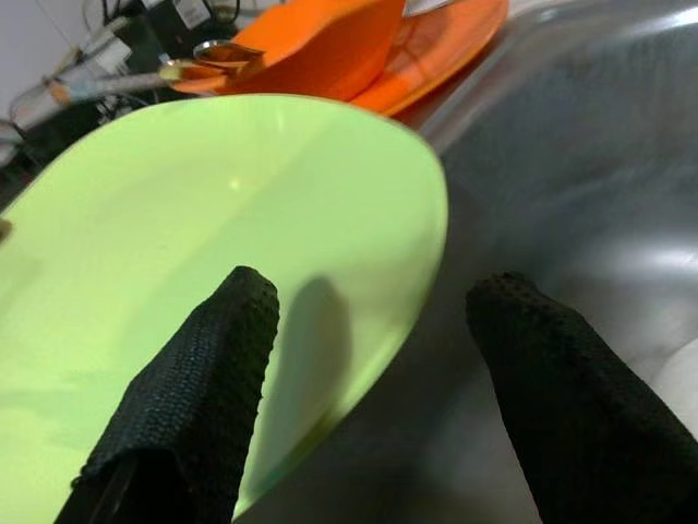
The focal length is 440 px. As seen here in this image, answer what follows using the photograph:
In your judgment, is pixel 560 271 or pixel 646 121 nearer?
pixel 646 121

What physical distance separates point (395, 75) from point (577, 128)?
116 millimetres

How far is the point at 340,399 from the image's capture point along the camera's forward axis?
9.1 centimetres

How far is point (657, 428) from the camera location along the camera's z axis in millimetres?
57

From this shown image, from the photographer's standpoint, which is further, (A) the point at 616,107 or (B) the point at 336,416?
(A) the point at 616,107

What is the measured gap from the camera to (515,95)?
239mm

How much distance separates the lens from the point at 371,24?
25.1 centimetres

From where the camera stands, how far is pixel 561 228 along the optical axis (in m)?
0.279

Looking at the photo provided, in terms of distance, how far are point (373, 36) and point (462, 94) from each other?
6.6 cm

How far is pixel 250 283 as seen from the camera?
3.55 inches

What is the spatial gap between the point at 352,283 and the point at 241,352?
0.046 meters

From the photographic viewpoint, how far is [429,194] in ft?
0.373

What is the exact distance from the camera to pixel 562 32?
0.253 metres

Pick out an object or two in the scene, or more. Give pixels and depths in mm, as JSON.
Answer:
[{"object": "green plate", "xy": [196, 240], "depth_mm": 167}]

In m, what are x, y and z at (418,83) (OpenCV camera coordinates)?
(0.041, -0.101, 0.255)

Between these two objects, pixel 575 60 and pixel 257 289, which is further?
pixel 575 60

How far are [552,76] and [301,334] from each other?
213 millimetres

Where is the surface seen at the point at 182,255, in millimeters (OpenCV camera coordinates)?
(-63, 0, 164)
